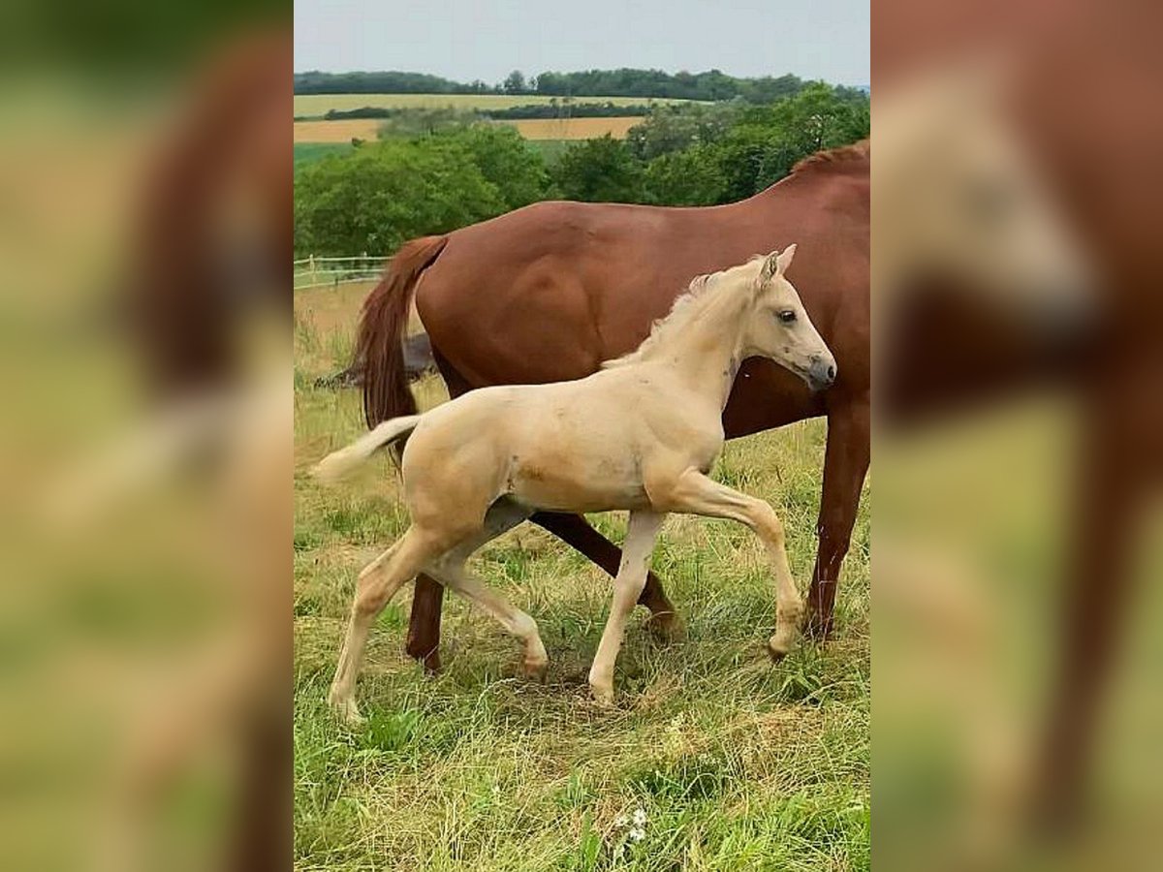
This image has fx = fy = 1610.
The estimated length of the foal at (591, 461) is 5.5 feet.
